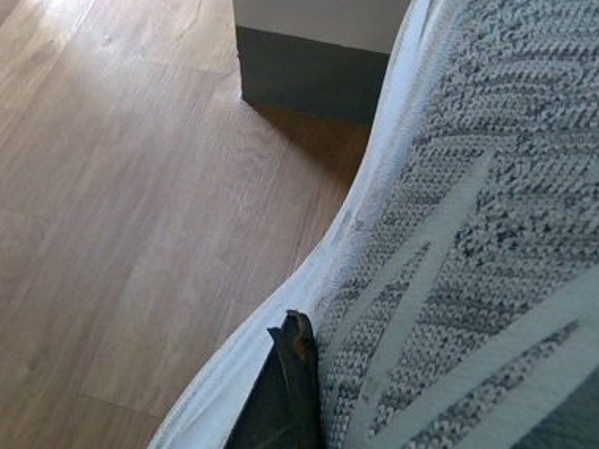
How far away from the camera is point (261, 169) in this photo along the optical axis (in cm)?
73.1

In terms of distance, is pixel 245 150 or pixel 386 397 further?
pixel 245 150

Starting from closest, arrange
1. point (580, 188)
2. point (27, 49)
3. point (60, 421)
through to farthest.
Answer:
1. point (580, 188)
2. point (60, 421)
3. point (27, 49)

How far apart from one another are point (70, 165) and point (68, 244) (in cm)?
11.0

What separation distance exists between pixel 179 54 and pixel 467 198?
80.2cm

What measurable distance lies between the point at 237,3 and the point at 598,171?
580 millimetres

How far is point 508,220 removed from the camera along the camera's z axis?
7.8 cm

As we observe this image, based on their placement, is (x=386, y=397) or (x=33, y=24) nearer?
(x=386, y=397)

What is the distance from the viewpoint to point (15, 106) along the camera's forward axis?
792 mm

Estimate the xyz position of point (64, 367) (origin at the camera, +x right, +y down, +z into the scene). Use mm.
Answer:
(-233, 141, 615)

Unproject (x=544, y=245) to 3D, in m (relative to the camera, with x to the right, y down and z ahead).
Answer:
(0.028, 0.002, 0.074)

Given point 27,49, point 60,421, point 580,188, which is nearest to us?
point 580,188

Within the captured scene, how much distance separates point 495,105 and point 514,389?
4.3cm

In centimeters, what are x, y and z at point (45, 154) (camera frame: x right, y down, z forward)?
(-31.1, -8.6, 74.8)

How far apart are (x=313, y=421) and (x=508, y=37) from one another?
0.219 feet

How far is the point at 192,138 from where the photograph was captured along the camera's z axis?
757 millimetres

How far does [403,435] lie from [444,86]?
59 mm

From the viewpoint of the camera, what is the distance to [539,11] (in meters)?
0.10

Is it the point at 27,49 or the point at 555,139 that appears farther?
the point at 27,49

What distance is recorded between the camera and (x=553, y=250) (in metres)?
0.07

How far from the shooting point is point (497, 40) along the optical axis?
10.3cm

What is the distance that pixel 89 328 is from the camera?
2.078 ft

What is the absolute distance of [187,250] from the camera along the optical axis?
2.212 ft
